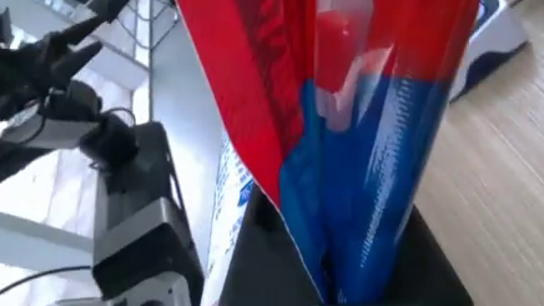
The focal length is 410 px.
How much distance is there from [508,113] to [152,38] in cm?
358.9

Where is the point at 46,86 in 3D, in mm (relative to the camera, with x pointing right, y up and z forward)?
(-339, 100, 617)

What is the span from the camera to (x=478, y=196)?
0.400 m

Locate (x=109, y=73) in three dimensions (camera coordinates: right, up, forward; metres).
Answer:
(-1.315, 0.651, 3.305)

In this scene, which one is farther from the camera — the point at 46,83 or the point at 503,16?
the point at 46,83

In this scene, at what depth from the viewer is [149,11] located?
12.818 feet

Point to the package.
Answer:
[342,71]

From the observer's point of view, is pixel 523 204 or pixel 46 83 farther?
pixel 46 83

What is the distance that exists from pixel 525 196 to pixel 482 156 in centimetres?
5.9

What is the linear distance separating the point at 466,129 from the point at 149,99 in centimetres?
287.2

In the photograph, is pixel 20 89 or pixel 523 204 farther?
pixel 20 89

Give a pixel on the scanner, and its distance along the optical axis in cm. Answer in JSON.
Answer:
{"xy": [500, 31], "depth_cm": 40.0}

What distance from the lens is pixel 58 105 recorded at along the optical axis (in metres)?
0.622

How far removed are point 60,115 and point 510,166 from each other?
0.606m

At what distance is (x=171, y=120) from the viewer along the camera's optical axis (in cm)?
261.1

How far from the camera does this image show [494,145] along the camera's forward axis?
40.9 cm

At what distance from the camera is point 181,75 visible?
2.825 m

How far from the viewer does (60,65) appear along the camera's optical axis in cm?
62.3

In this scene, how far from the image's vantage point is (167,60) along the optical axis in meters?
3.147
